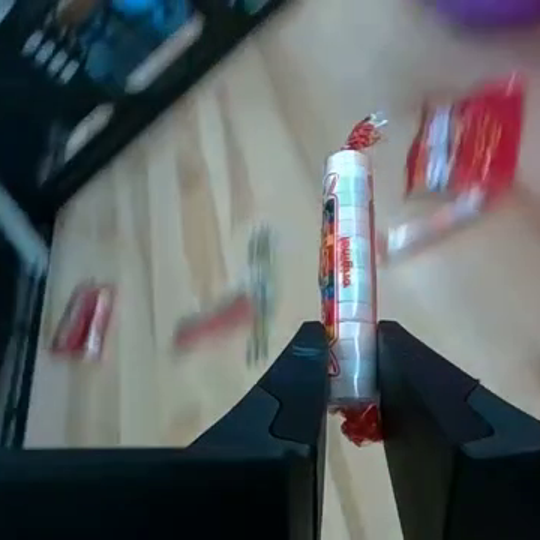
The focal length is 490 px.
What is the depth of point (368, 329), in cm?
10.3
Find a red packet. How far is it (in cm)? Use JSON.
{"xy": [84, 321], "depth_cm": 50.9}
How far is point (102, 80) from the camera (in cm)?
61.6
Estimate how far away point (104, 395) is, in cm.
43.6
